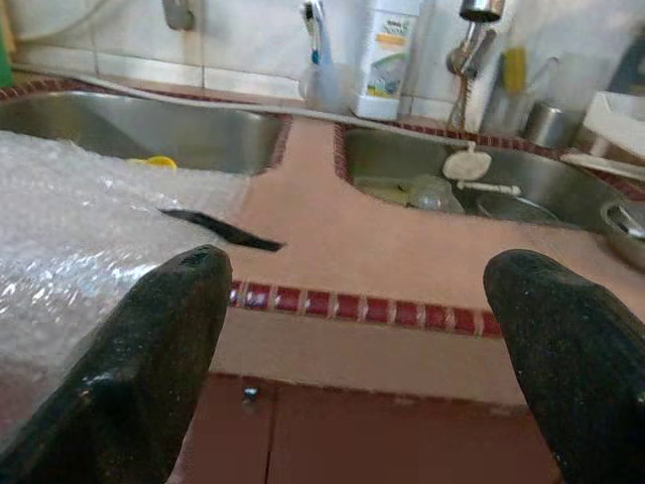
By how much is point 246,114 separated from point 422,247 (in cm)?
44.9

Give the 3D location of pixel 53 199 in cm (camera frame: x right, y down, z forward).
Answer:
(-18.8, -2.9, 28.5)

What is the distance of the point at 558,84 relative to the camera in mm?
691

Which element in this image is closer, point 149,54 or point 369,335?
point 369,335

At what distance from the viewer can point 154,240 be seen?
263 mm

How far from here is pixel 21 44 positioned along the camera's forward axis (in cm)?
70.0

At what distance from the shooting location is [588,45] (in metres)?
0.660

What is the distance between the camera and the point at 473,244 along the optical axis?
13.26 inches

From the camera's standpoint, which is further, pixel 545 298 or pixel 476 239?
pixel 476 239

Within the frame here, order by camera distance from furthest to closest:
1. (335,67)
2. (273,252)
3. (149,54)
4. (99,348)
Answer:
(149,54) > (335,67) > (273,252) > (99,348)

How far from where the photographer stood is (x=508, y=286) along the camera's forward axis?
0.092 metres

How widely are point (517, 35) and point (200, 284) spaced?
29.81 inches

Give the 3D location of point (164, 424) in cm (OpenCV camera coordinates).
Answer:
(-2.6, 3.0, 6.7)

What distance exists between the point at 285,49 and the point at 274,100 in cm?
8.7

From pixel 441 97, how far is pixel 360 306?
1.944ft

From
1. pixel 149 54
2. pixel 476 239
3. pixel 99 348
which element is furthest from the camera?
pixel 149 54

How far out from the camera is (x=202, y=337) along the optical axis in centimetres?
8.3

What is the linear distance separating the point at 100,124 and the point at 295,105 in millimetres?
332

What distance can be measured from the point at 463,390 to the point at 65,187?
324 mm

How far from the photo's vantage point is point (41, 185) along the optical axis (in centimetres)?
29.7

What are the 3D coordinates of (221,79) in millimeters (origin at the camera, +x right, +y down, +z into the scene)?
(-177, -291, 726)

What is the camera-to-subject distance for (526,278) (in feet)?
0.281

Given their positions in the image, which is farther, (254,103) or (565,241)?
(254,103)
